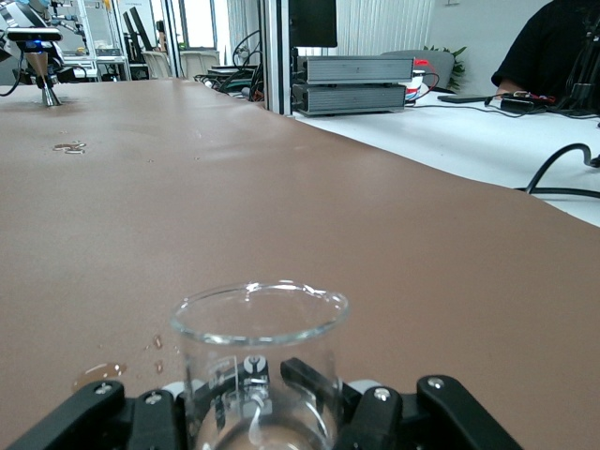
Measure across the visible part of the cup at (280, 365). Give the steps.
Real span ~ 6.9 cm
Opposite edges: (185, 365), (335, 365)
Span in pixels = 335 - 185 = 150 px
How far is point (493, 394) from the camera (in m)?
0.15
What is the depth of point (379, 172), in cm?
41.8
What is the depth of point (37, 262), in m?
0.25
